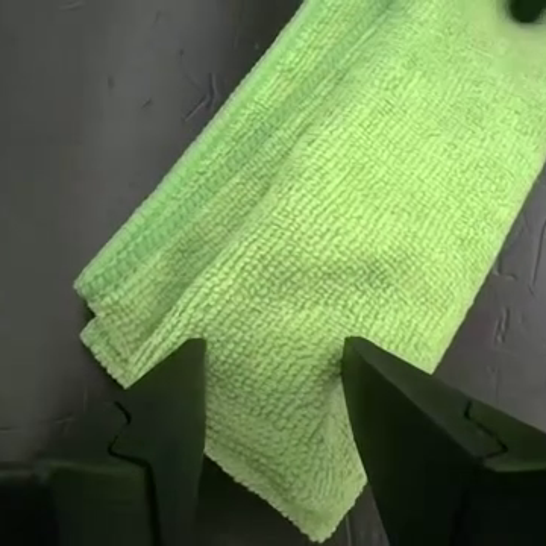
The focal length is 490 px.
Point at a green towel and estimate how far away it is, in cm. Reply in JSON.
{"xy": [314, 234], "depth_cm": 12.4}
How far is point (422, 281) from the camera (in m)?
0.13
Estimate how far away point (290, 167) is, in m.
0.13
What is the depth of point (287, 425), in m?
0.12
